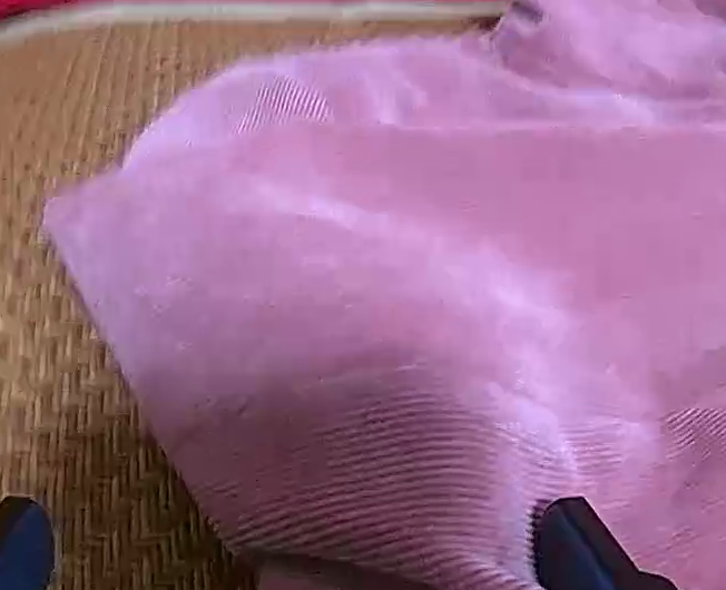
How far does the surface at [84, 367] sit from the surface at [242, 431]? Use a full sentence.
Measured point to point, the surface at [242, 431] and the surface at [84, 367] are 56 millimeters apart.

i need the depth for the surface at [84, 367]
Use a full sentence.
Looking through the camera, the surface at [84, 367] is about 157 millimeters away.

How far does the surface at [143, 472] lie from the point of view of this shot? Use a full sentence.
The distance between the lens and the surface at [143, 472] is 141 millimeters.

Distance of the surface at [51, 101] from the lens? Use a full sentence.
The range from the camera to the surface at [51, 101] is 238 millimeters.

What's the length of the vector from the surface at [677, 12] to the surface at [143, 472]? Use a full sentence.
The surface at [677, 12] and the surface at [143, 472] sit about 313 millimeters from each other.

What is the depth value of the surface at [677, 12]? Use a full sentence.
The surface at [677, 12] is at a depth of 295 millimeters.

Could you estimate how far the surface at [36, 531] is from the camera? Use a full sentence.
In camera coordinates, the surface at [36, 531] has a depth of 97 millimeters.

distance from camera to the surface at [222, 441]? Use a full sentence.
The range from the camera to the surface at [222, 441] is 126 millimeters.

